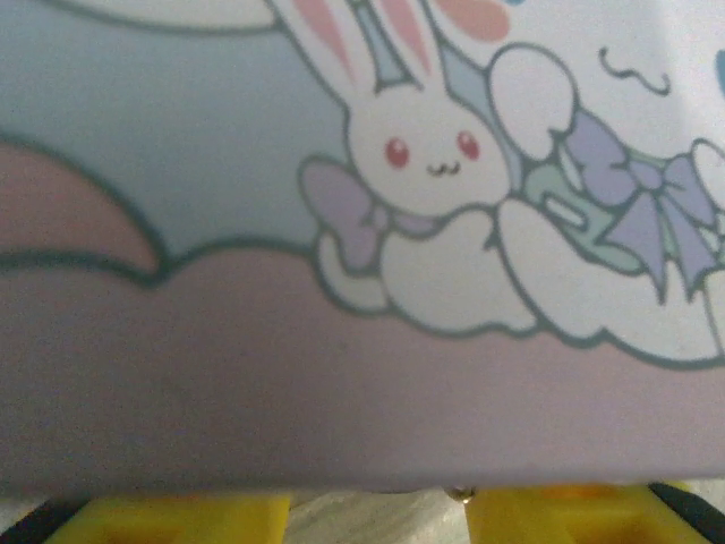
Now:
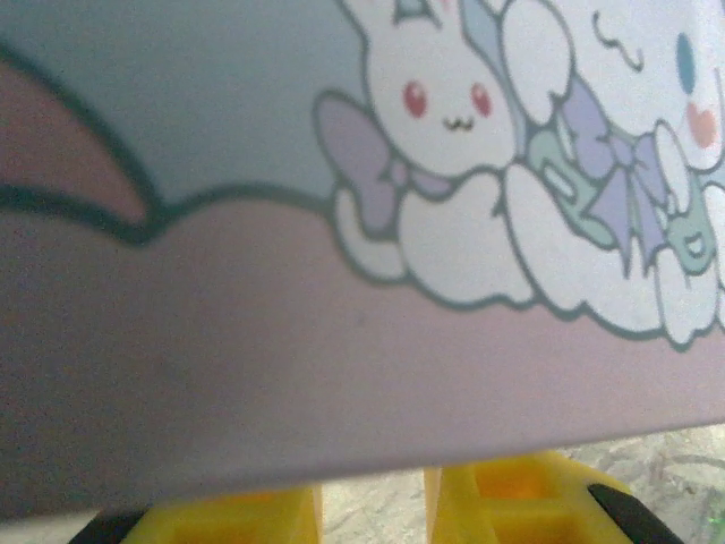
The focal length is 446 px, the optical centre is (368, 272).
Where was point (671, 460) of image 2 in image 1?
out of view
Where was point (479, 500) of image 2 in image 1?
on the gripper
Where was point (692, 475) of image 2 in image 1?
out of view
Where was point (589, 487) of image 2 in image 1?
on the gripper
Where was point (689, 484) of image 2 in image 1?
out of view
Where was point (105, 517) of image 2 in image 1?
on the gripper
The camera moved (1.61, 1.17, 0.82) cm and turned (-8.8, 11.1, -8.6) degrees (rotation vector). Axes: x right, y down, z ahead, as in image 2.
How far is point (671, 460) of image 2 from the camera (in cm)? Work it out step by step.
Match in image 1: out of view, so can't triangulate
Depth ≈ 23.5 cm
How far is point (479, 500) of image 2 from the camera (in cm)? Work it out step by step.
Match in image 1: it moves with the camera, so can't triangulate
Depth ≈ 5.9 cm
